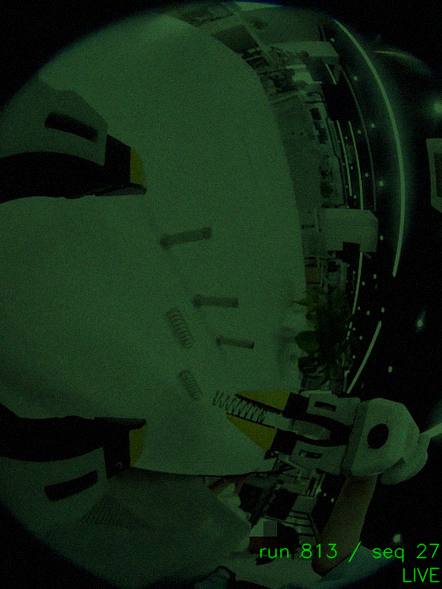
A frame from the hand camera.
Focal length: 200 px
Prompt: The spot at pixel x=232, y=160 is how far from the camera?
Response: 0.314 m

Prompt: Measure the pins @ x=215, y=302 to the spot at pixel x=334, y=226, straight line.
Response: 5.347 m

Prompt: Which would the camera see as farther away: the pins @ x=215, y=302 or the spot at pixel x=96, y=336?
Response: The pins @ x=215, y=302

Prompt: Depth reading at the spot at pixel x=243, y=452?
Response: 0.484 m

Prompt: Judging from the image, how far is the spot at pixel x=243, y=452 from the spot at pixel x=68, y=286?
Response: 0.640 m

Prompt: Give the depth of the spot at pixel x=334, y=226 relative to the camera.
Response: 4.283 m

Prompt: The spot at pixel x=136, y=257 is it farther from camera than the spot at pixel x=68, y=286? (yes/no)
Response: Yes

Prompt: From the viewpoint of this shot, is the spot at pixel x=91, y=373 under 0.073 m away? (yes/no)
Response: No

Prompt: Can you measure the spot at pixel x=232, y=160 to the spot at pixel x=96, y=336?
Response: 0.379 m

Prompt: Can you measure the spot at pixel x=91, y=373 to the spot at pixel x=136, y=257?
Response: 0.115 m

